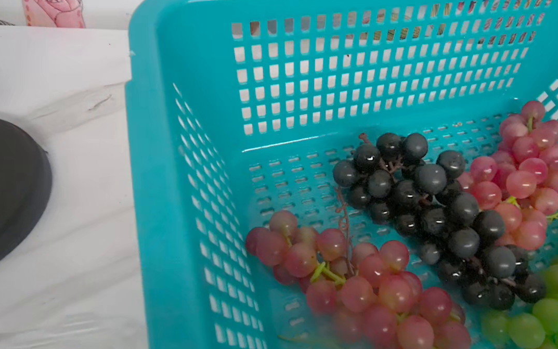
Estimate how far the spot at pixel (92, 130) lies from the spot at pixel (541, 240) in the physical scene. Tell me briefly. 32.0 cm
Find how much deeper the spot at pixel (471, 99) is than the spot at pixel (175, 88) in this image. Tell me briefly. Around 9.1 cm deeper.
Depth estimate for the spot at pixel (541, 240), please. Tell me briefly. 20.0 cm from the camera.
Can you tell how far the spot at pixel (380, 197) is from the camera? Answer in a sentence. I'd say 22.2 cm.
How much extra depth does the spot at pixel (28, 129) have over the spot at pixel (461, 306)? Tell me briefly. By about 9.5 cm.
